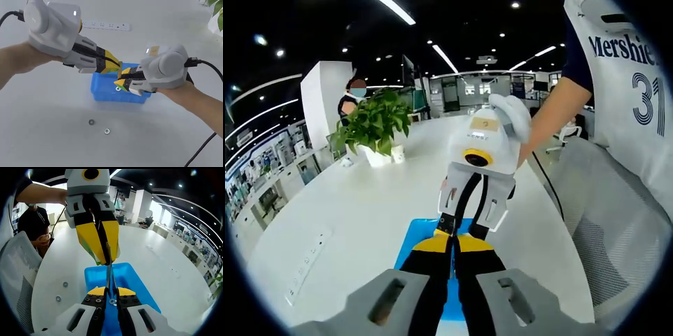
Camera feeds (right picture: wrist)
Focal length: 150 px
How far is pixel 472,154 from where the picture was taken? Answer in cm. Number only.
13.5

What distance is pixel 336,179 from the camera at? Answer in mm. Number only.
588

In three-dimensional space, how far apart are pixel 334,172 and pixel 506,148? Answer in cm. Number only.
93.1

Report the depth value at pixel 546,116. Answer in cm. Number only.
21.1

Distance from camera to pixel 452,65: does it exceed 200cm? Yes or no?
yes

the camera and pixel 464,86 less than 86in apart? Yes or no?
no

